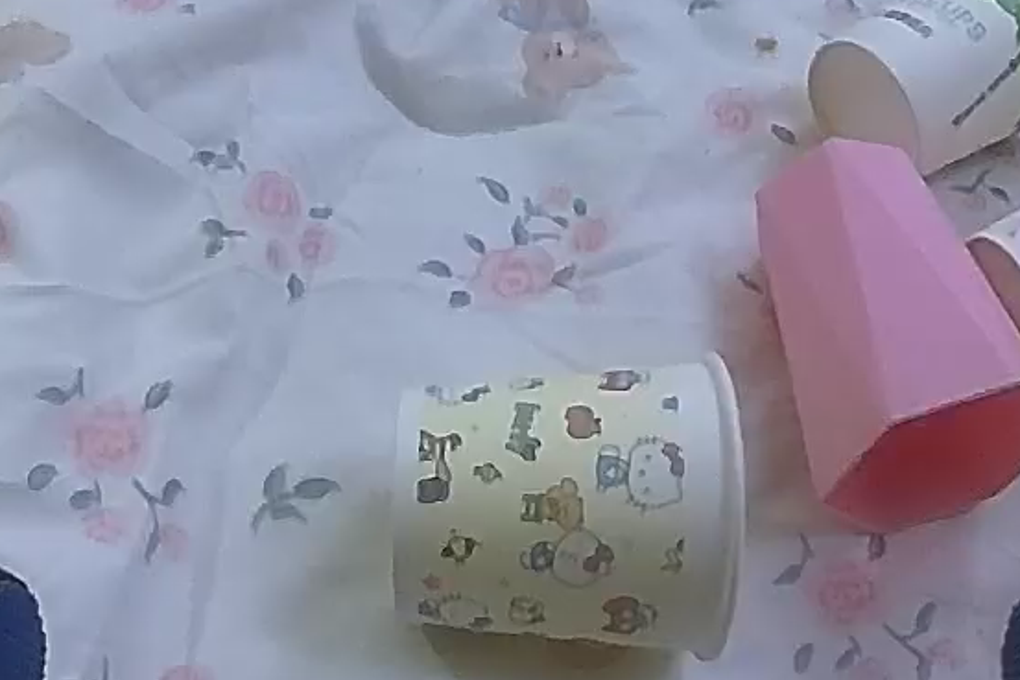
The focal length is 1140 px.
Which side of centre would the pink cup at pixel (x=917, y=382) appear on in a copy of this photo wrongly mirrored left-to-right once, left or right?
Left
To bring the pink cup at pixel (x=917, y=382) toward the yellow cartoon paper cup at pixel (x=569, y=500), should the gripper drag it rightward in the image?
No
